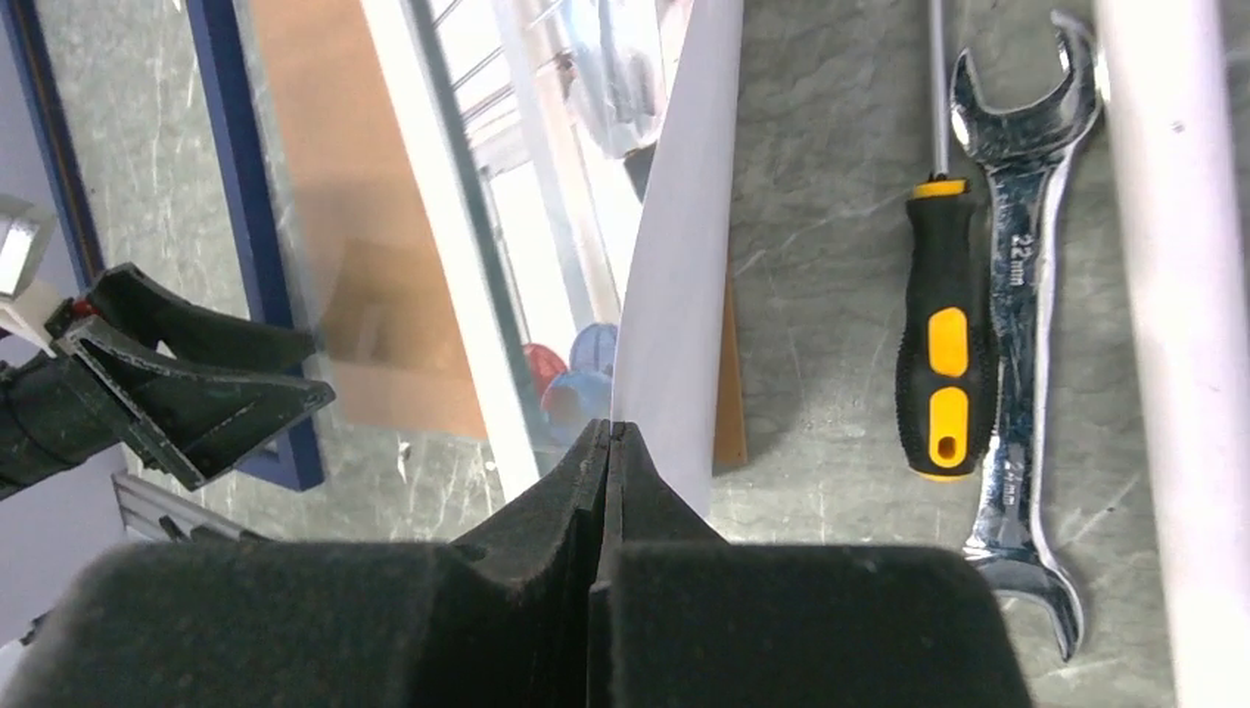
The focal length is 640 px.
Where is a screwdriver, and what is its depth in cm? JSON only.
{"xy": [948, 369], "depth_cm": 21.0}
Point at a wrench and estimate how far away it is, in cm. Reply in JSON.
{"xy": [1022, 140], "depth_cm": 20.3}
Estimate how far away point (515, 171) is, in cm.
30.2
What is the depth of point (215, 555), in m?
0.033
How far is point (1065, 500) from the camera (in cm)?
22.5
